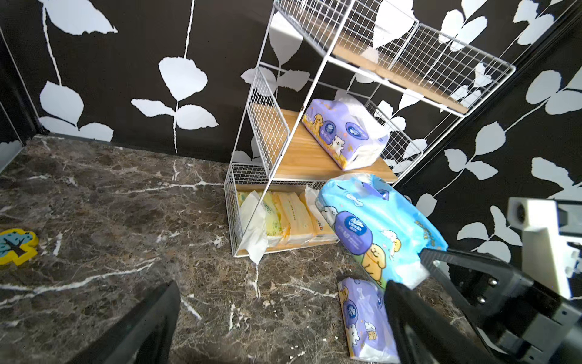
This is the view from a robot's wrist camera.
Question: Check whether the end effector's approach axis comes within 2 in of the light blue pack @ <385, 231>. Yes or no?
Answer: No

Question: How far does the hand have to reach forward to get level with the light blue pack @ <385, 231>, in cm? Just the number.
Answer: 11.9

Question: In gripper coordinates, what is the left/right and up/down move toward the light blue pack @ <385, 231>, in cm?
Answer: right: 11.4 / down: 7.0

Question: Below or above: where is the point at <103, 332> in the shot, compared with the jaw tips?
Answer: Below

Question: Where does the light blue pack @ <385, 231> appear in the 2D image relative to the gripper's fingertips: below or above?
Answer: Above

